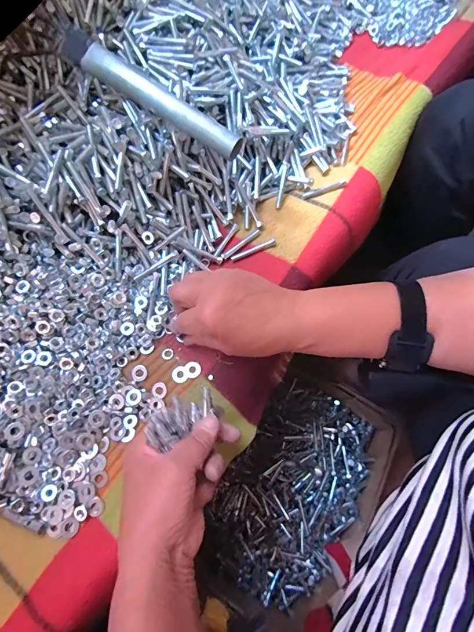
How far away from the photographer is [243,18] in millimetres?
466

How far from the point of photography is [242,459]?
2.013 feet

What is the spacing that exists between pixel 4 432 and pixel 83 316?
13.2 centimetres

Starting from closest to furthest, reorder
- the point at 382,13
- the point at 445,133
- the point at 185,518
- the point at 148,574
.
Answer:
1. the point at 148,574
2. the point at 185,518
3. the point at 445,133
4. the point at 382,13

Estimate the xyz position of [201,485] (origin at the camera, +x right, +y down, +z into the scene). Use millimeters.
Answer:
(-29, 140, 279)

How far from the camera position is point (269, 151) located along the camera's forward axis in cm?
44.0

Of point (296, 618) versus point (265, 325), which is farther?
point (296, 618)

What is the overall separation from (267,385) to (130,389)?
153 mm

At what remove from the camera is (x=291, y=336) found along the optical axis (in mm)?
306

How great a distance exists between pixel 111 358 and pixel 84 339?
0.112 ft

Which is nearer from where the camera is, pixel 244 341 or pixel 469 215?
pixel 244 341

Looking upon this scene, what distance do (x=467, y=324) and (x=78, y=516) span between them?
0.39 meters

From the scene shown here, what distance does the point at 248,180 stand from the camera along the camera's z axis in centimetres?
41.9

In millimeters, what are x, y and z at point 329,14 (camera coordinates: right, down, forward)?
(151, -492, 548)

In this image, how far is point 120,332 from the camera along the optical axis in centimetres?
36.7

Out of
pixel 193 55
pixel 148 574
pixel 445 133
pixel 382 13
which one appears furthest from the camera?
pixel 382 13

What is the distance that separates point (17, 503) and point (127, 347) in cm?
17.5

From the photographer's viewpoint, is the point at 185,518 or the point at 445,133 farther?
the point at 445,133

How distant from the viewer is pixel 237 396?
1.175 feet

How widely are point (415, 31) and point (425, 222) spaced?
31.3 cm

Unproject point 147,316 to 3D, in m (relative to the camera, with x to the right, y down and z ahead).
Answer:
(-0.100, 0.001, 0.375)

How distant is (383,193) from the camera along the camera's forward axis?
1.529ft

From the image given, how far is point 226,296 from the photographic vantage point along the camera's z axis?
11.45 inches
